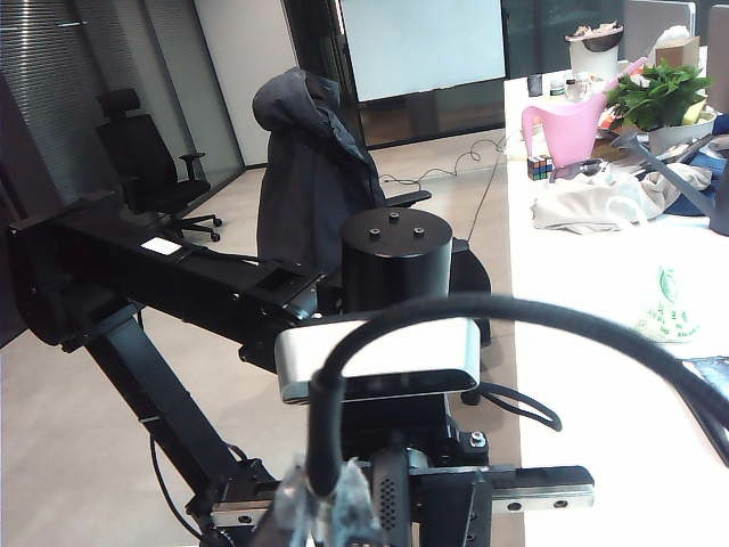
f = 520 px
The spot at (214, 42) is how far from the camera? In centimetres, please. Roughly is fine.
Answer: Approx. 507 centimetres.
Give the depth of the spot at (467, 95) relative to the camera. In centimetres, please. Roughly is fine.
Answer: Approx. 495 centimetres.
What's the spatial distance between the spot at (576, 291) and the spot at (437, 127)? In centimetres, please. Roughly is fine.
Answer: Approx. 445 centimetres.
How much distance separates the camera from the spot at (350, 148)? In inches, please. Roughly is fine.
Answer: Approx. 59 inches.
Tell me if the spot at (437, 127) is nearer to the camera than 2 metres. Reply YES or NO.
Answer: NO.
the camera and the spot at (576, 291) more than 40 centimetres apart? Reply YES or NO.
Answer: YES.
